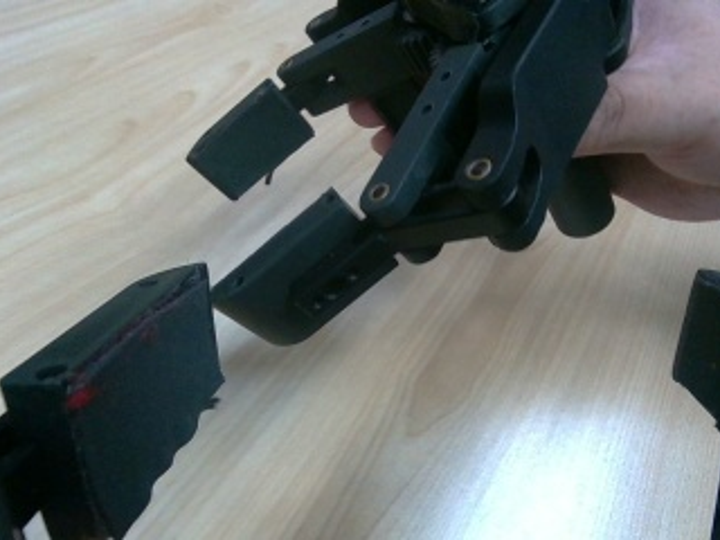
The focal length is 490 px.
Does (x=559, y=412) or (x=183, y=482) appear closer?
(x=183, y=482)

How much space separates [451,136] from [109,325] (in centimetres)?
8.0

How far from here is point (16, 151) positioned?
262 mm

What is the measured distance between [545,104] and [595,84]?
21 mm

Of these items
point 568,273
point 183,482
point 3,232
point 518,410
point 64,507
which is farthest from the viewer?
point 568,273

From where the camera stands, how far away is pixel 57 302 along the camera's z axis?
0.707 ft

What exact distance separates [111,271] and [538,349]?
0.202 metres

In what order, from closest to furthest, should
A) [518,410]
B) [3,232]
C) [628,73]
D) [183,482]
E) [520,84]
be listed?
[520,84] < [628,73] < [183,482] < [518,410] < [3,232]

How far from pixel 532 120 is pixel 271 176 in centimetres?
18.1

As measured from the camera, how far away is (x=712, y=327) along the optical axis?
77mm

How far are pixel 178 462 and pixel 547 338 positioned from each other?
17.2 cm

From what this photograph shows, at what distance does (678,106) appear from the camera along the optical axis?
5.00 inches

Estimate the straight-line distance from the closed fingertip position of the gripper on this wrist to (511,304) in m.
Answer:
0.147

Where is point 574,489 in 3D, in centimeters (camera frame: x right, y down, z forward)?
(8.9, 9.1, 19.4)

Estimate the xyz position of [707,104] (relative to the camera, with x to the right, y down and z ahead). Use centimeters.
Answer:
(9.7, -4.6, 12.8)

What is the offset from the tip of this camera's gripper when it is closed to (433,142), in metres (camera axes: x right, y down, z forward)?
(-0.003, -0.036, -0.004)

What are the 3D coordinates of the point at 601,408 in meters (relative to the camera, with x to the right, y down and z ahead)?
(0.113, 0.064, 0.218)

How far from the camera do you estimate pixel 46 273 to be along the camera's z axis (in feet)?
0.732

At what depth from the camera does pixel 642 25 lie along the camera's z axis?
131mm

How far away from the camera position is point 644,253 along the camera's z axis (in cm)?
28.3

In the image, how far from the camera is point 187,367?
0.082 meters

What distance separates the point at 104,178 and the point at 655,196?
25.4 centimetres

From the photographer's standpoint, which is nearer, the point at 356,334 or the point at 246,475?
the point at 246,475

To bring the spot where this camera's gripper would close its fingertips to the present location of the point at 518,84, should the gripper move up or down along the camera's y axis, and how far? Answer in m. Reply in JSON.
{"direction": "up", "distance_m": 0.048}

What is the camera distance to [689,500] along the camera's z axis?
197mm

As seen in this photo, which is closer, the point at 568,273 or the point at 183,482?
the point at 183,482

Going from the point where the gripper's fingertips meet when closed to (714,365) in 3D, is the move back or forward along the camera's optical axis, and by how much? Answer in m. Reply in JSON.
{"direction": "back", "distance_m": 0.036}
